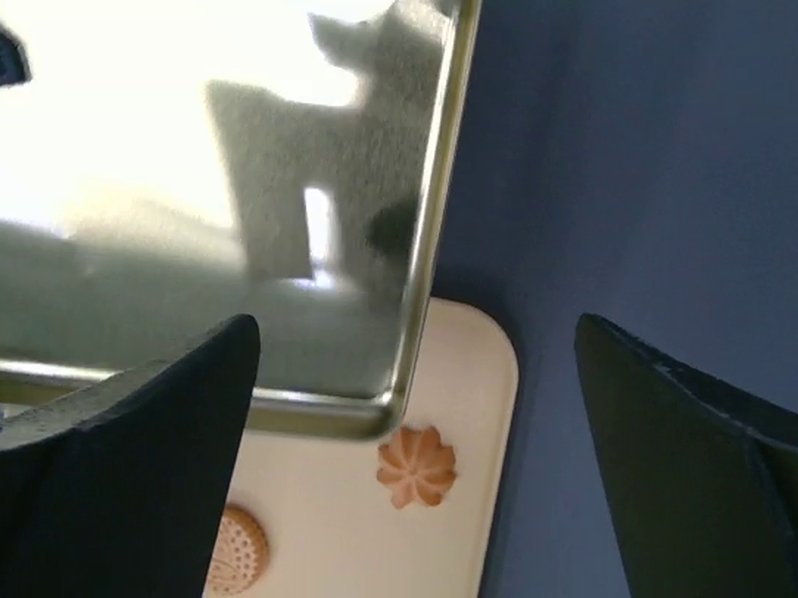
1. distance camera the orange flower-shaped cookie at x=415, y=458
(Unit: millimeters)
Close to 296 mm.
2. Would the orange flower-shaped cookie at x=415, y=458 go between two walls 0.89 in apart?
nope
